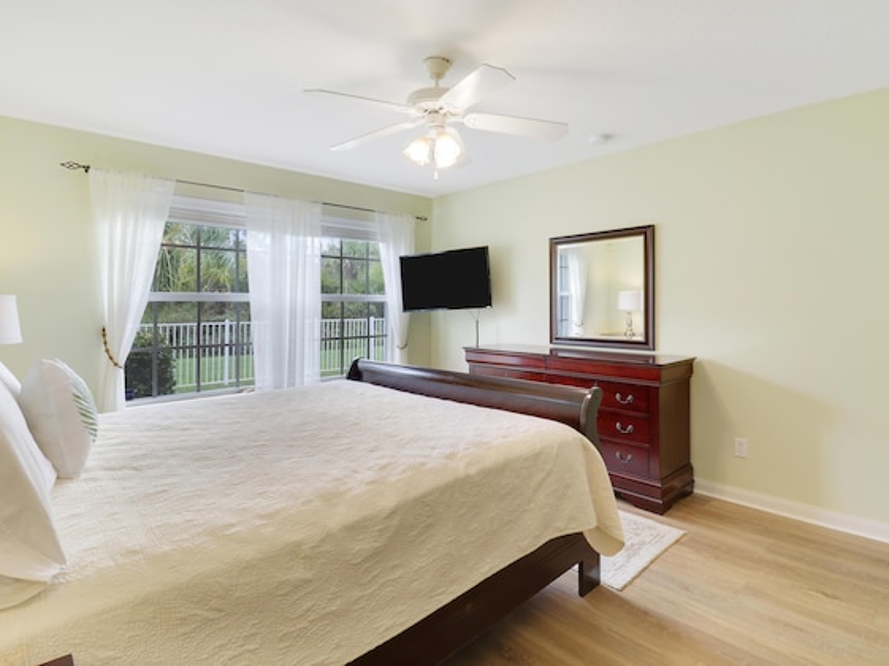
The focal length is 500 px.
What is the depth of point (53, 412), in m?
1.488
